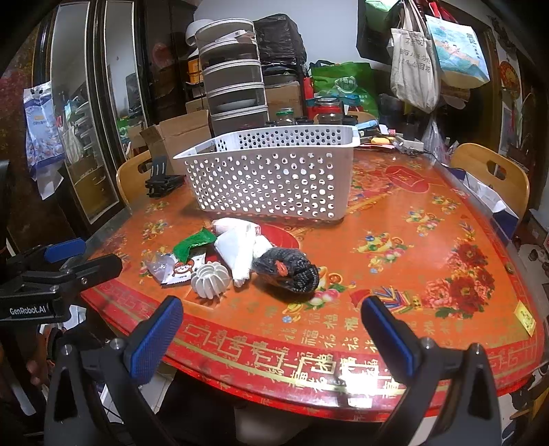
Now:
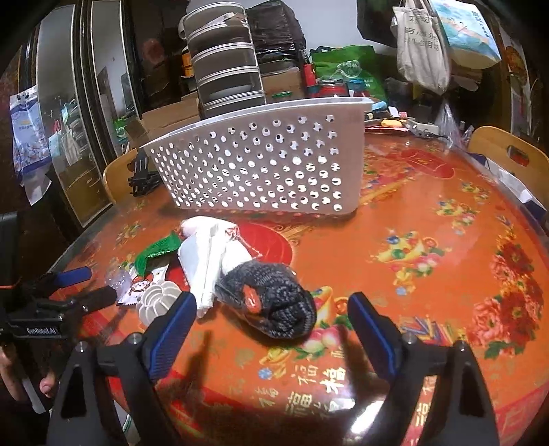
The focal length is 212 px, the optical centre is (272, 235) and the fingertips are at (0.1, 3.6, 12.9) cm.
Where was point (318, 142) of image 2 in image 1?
[320, 170]
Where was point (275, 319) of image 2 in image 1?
[295, 280]
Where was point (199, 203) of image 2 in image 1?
[223, 207]
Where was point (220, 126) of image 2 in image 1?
[250, 152]
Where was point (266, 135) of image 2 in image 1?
[284, 163]
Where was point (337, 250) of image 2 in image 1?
[329, 244]
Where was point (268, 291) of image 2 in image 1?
[291, 263]
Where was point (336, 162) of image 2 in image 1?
[331, 184]
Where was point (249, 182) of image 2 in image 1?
[268, 194]
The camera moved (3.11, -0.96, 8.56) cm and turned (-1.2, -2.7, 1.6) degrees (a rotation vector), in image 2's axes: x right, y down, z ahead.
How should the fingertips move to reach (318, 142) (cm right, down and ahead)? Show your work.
In image 1: (320, 170)
Lens distortion: too large to triangulate
Depth by eye ~ 17.1 cm
Right of the camera ~ 4.1 cm
Down from the camera ~ -8.2 cm
Offset = (right, down, depth) - fingertips = (4.1, -8.2, 17.1) - (0.1, 3.6, 12.9) = (4.0, -11.8, 4.2) cm
Between the fingers? no
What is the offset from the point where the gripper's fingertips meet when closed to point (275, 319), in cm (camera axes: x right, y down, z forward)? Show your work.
In image 1: (295, 280)
Lens distortion: too large to triangulate
Depth by eye ~ 11.3 cm
Right of the camera ~ 0.2 cm
Down from the camera ~ 4.8 cm
Offset = (right, down, depth) - fingertips = (0.2, 4.8, 11.3) - (0.1, 3.6, 12.9) = (0.1, 1.2, -1.6) cm
Between the fingers? yes
